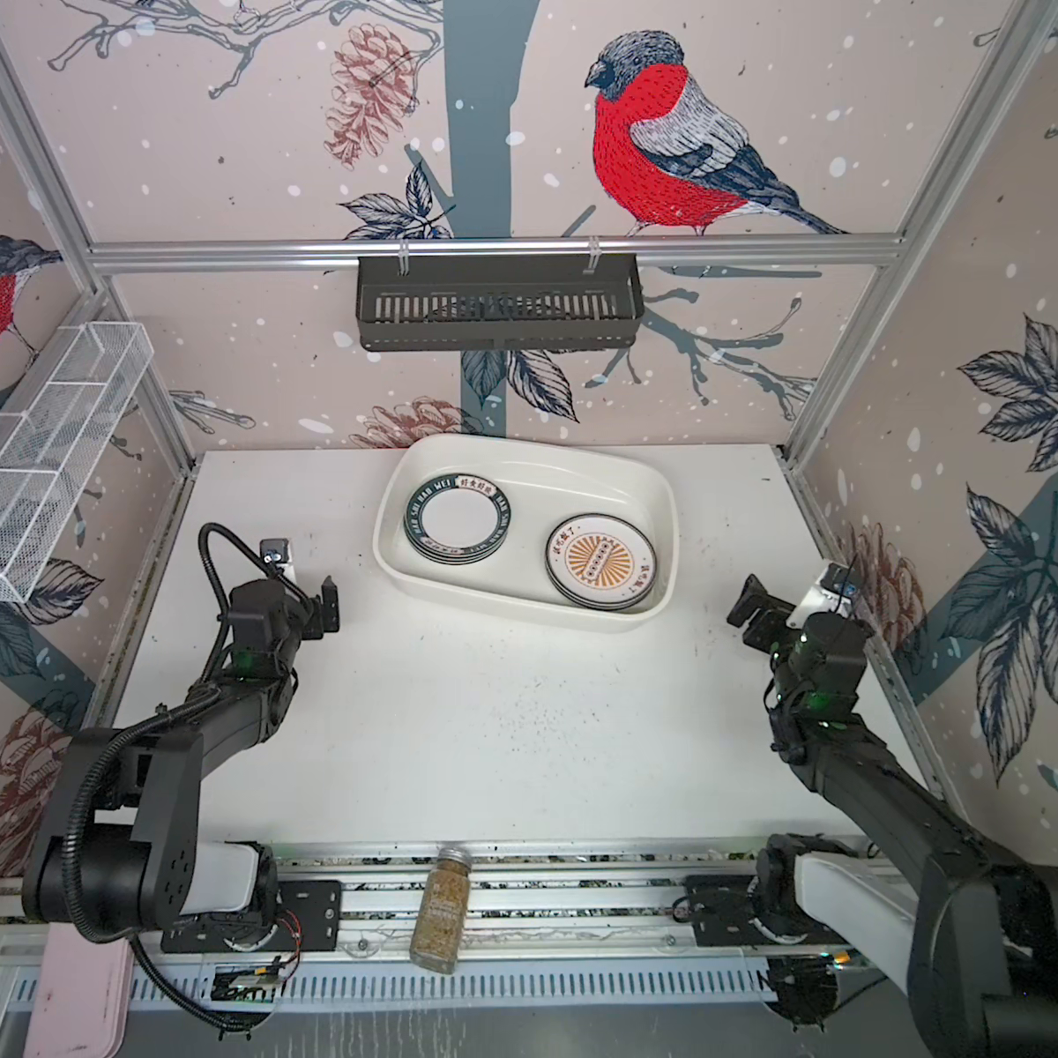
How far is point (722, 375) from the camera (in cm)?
114.8
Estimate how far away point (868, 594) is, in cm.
106.2
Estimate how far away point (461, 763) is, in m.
0.87
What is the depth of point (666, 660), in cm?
95.9
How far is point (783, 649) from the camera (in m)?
0.75
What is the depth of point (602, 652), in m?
0.96
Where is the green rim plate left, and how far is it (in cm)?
(458, 517), 110.6 cm
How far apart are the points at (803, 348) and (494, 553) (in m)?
0.64
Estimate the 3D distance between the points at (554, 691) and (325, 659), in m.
0.35
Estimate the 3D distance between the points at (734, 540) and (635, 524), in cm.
17.3
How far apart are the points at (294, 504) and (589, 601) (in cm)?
55.3
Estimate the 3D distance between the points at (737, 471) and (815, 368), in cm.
21.9
